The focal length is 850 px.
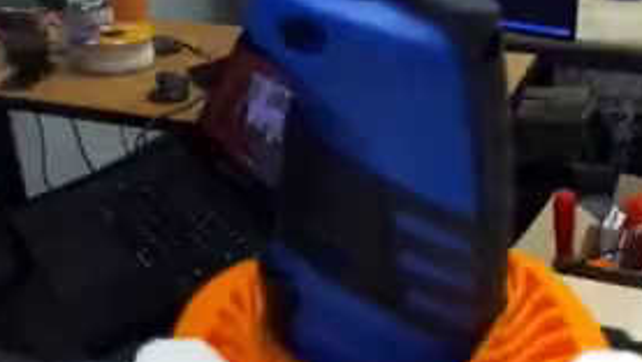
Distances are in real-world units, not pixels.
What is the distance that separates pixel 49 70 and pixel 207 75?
382mm

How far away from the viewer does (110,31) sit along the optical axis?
1.998 meters

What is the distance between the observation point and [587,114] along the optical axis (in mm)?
2894

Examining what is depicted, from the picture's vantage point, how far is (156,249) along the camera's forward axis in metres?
0.974

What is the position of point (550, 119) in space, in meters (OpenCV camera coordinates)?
(0.779, -0.209, 2.848)

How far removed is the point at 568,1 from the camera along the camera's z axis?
137.2 centimetres

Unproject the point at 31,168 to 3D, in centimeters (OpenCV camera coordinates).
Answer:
(-95.7, -4.1, 287.5)

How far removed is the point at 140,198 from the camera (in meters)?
1.091

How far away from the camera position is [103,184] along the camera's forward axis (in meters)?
1.140

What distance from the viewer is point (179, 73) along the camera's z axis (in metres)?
1.804

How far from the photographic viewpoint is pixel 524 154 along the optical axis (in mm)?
2873

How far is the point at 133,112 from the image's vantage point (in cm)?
168.5

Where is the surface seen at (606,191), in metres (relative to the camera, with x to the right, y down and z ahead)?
(0.918, 0.033, 2.685)
